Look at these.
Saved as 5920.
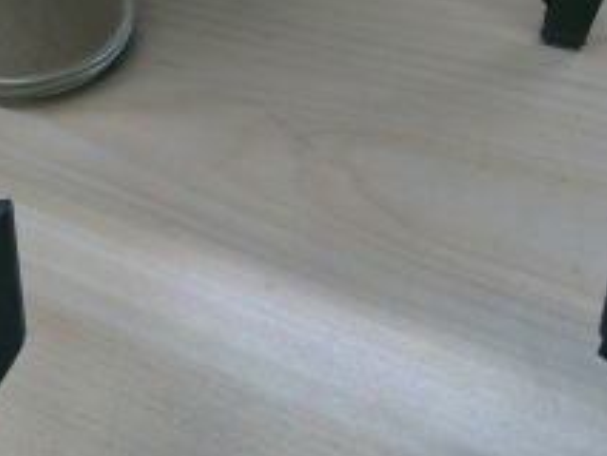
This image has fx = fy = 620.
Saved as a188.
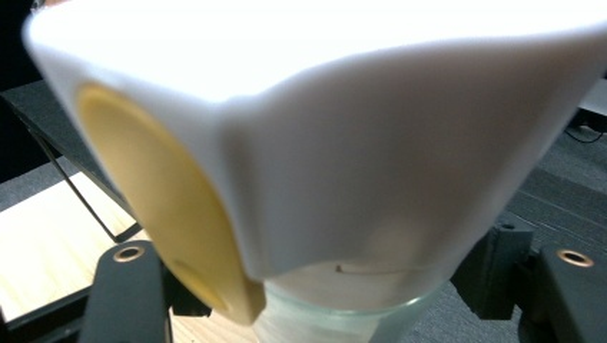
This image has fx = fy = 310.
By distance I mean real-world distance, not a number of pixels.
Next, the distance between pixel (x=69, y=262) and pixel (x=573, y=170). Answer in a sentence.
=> The vector from pixel (x=69, y=262) to pixel (x=573, y=170) has a length of 194.5 centimetres.
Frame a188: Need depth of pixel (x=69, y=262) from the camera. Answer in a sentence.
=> Seen from the camera, pixel (x=69, y=262) lies at a depth of 39.6 centimetres.
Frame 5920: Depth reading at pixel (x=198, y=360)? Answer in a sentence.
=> The range from the camera to pixel (x=198, y=360) is 18.4 centimetres.
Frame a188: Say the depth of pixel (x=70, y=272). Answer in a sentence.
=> Pixel (x=70, y=272) has a depth from the camera of 38.6 centimetres.
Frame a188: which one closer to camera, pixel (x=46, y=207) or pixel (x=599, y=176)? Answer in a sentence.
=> Looking at pixel (x=46, y=207) and pixel (x=599, y=176), the camera sits closer to pixel (x=46, y=207).
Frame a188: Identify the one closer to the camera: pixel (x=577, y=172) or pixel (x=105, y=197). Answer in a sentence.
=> Of pixel (x=577, y=172) and pixel (x=105, y=197), the lower depth value goes to pixel (x=105, y=197).
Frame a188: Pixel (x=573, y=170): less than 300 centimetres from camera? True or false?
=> true
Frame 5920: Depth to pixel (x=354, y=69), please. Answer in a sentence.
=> Pixel (x=354, y=69) is at a depth of 26.6 centimetres.
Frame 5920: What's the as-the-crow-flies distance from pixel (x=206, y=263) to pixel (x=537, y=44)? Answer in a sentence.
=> The distance separating pixel (x=206, y=263) and pixel (x=537, y=44) is roughly 17.9 centimetres.
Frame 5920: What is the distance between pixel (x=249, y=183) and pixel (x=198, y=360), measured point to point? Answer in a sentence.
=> The straight-line distance between pixel (x=249, y=183) and pixel (x=198, y=360) is 7.1 centimetres.
